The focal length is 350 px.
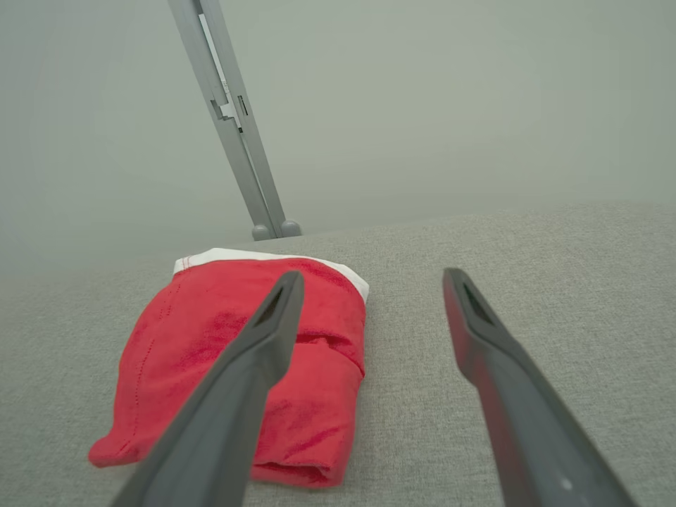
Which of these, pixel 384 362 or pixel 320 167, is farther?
pixel 320 167

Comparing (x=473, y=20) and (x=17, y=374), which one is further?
(x=473, y=20)

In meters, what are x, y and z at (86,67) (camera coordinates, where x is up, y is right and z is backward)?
(0.330, -0.447, -0.625)

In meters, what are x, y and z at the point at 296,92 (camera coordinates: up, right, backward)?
(0.289, -0.075, -0.627)

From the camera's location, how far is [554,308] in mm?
253

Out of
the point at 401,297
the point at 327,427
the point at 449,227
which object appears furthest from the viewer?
the point at 449,227

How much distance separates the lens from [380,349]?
0.25m

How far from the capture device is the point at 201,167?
717 millimetres

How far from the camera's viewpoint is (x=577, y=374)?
0.673 ft

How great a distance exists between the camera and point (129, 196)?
2.506ft

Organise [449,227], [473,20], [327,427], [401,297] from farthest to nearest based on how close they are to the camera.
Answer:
[473,20]
[449,227]
[401,297]
[327,427]

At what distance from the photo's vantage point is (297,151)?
0.69 meters

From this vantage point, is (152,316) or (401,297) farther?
(401,297)

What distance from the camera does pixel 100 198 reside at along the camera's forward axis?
0.77 m

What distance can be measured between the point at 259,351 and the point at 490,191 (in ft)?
2.39

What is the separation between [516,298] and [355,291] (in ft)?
0.42

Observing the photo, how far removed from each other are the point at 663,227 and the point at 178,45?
2.419 feet

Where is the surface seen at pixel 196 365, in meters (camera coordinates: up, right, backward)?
(-0.069, -0.086, -0.218)

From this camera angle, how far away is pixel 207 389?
0.227ft

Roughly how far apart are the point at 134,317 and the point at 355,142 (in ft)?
1.59

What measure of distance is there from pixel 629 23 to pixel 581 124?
172 mm

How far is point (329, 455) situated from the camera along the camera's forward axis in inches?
6.38

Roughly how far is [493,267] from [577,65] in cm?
51.1
